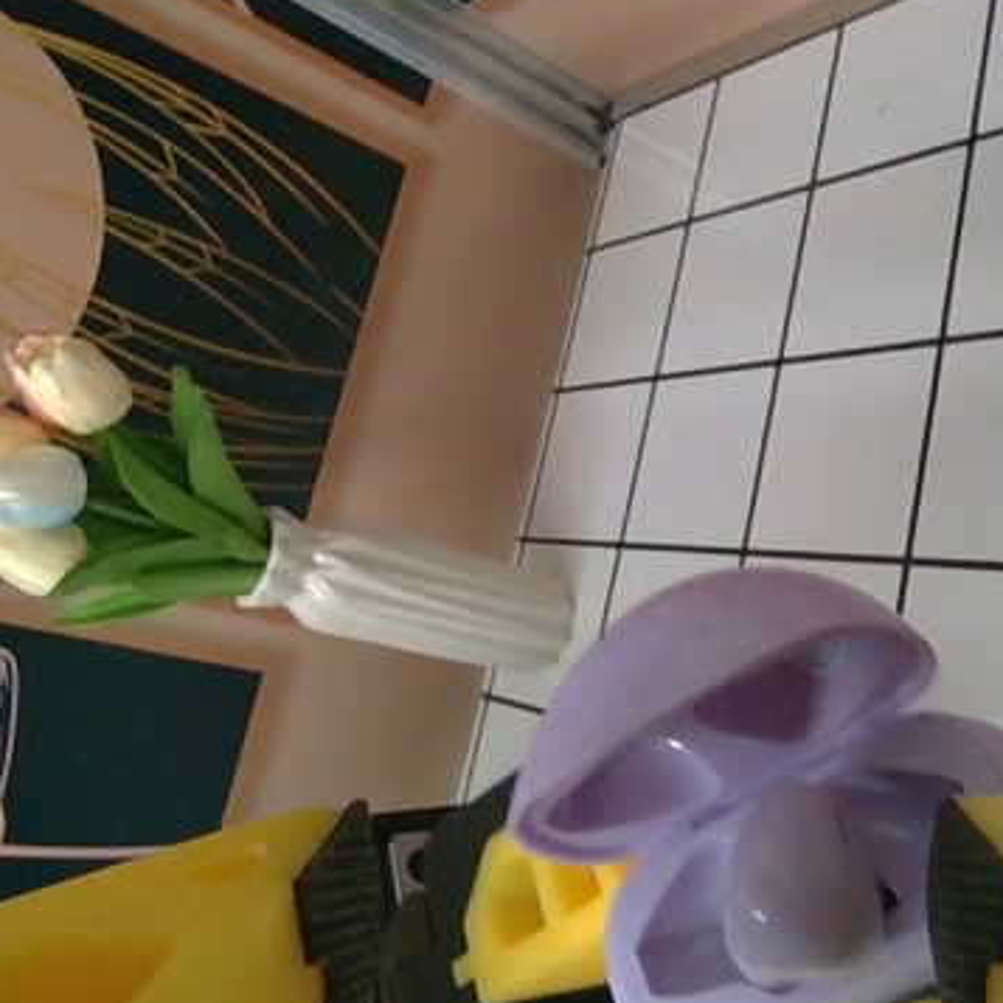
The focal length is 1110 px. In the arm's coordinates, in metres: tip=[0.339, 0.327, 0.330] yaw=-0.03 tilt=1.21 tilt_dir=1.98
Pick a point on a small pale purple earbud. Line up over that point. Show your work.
Small pale purple earbud: at (804, 889)
Spot straight below the gripper: (767, 877)
Gap right in the image ~ 0.004 m
Gap up in the image ~ -0.002 m
Image right, in the arm's axes = (cos(yaw), sin(yaw)) = (cos(-0.03), sin(-0.03)) = (1.000, -0.030)
Image up, in the arm's axes = (-sin(yaw), cos(yaw)) = (0.030, 1.000)
Move = gap right * image right + gap up * image up = 0.004 * (1.000, -0.030) + (-0.002) * (0.030, 1.000) = (0.004, -0.002) m
Goal = tip + move = (0.339, 0.327) + (0.004, -0.002) = (0.343, 0.325) m
Distance to move = sqrt(0.004**2 + (-0.002)**2) = 0.004 m
Lined up before moving (within 0.02 m)? 0.004 < 0.02, so yes
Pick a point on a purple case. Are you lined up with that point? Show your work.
Purple case: at (743, 684)
Spot straight below the gripper: (767, 877)
Gap right in the image ~ 0.000 m
Gap up in the image ~ 0.018 m
Image right, in the arm's axes = (cos(yaw), sin(yaw)) = (cos(-0.03), sin(-0.03)) = (1.000, -0.030)
Image up, in the arm's axes = (-sin(yaw), cos(yaw)) = (0.030, 1.000)
Move = gap right * image right + gap up * image up = 0.000 * (1.000, -0.030) + 0.018 * (0.030, 1.000) = (0.001, 0.018) m
Goal = tip + move = (0.339, 0.327) + (0.001, 0.018) = (0.340, 0.345) m
Distance to move = sqrt(0.001**2 + 0.018**2) = 0.018 m
Lined up (within 0.02 m)? 0.018 < 0.02, so yes
